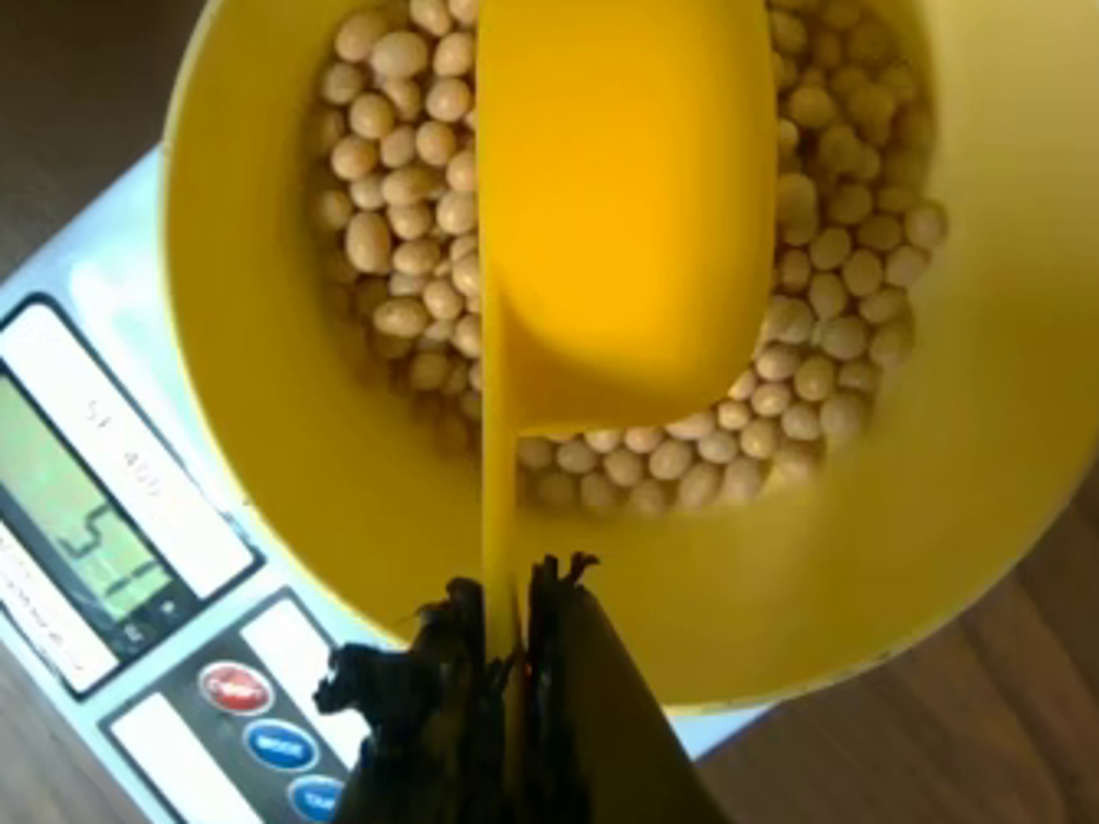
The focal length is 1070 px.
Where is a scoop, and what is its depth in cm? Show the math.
Pixel: (628, 90)
Opposite edges: (483, 270), (769, 270)
Span in the image = 769 - 483 = 286 px
True span ≈ 2.9 cm
Distance from the camera = focal length · true span / span in the image = 1070 · 2.9 / 286 = 10.8 cm
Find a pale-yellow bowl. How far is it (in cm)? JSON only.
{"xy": [772, 592], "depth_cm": 14.7}
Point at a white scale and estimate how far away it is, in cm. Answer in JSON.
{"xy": [44, 467], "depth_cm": 20.8}
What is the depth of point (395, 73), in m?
0.153
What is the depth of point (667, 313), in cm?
10.2
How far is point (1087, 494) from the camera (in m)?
0.206
